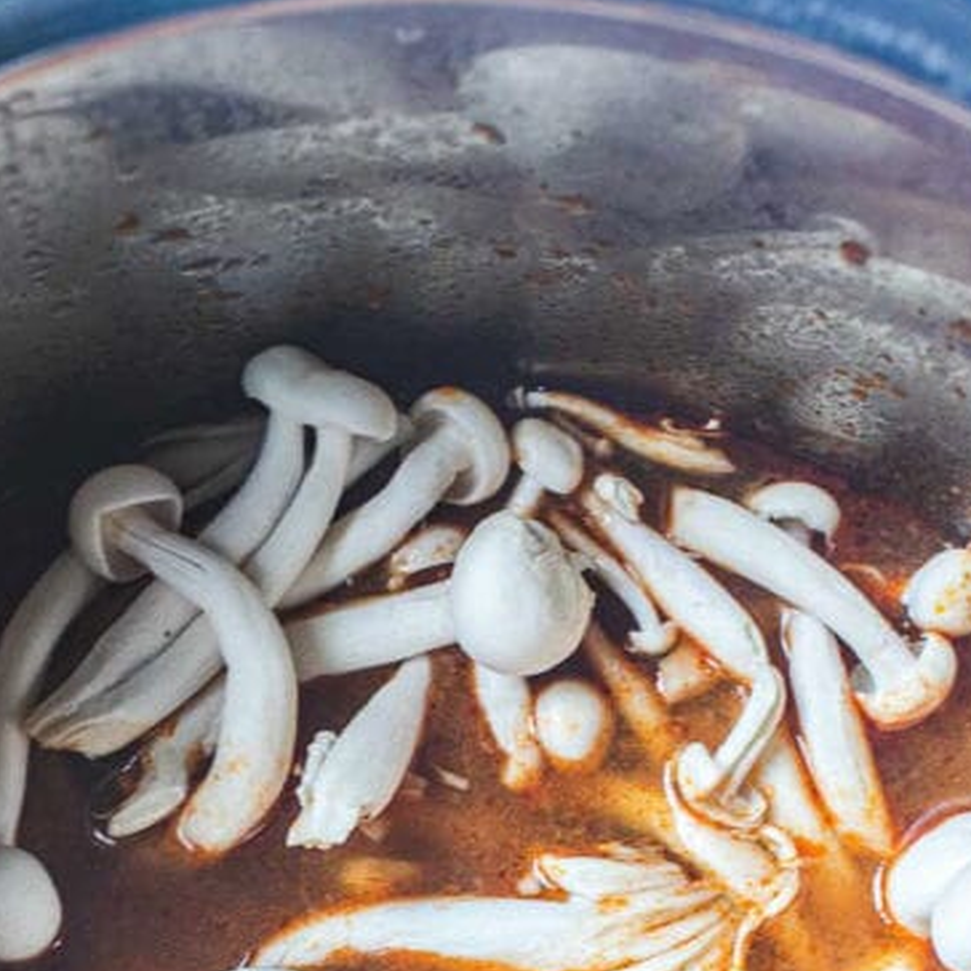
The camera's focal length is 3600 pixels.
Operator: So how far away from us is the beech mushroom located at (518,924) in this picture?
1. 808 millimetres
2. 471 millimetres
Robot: 2. 471 millimetres
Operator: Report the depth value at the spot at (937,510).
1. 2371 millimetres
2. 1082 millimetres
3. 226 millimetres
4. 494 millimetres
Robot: 4. 494 millimetres
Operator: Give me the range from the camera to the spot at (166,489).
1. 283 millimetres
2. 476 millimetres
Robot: 2. 476 millimetres
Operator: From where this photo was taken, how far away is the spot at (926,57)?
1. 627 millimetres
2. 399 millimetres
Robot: 2. 399 millimetres
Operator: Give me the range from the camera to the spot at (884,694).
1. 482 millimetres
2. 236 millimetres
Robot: 1. 482 millimetres
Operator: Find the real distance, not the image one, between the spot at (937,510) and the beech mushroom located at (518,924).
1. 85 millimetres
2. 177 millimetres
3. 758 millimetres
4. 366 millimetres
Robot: 1. 85 millimetres
